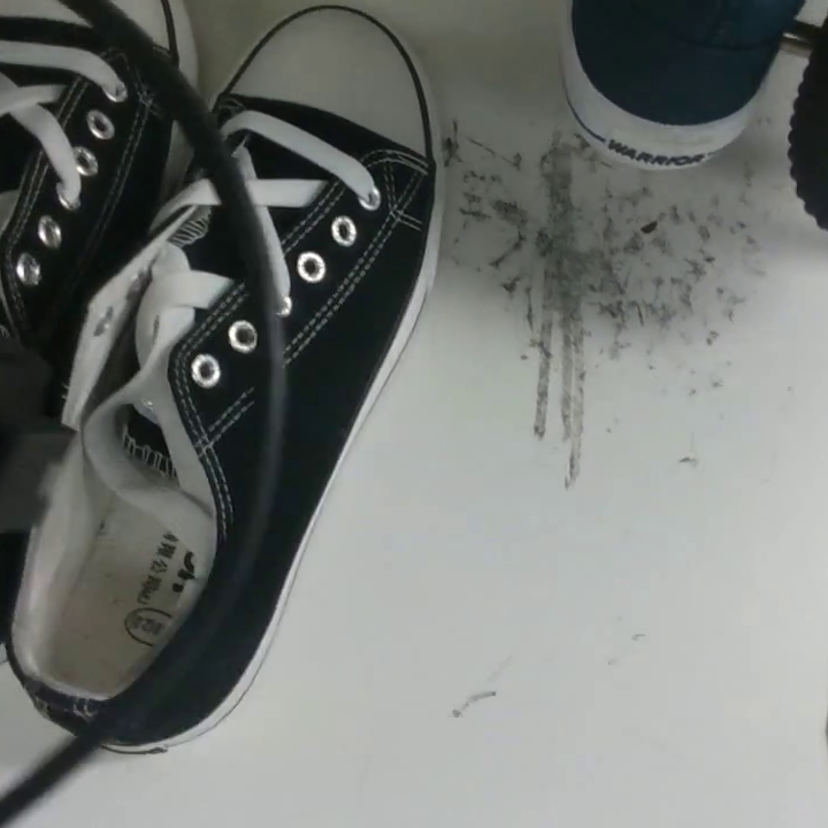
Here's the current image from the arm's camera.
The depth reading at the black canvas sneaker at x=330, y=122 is 14.1 inches.
